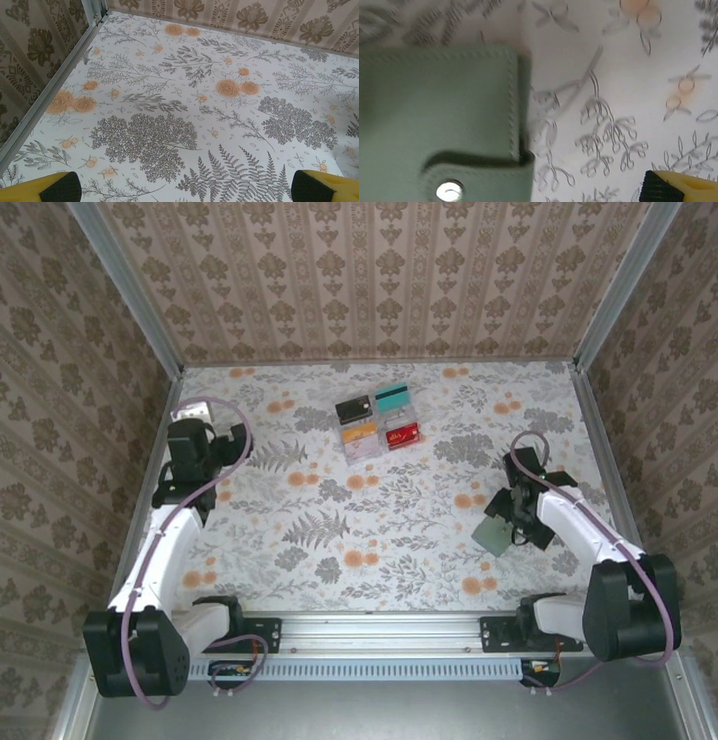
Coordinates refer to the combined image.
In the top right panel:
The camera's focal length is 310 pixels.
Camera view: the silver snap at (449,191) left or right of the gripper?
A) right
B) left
B) left
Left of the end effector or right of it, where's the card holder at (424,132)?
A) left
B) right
A) left
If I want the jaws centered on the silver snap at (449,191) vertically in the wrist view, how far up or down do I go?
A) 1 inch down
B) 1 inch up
A) 1 inch down
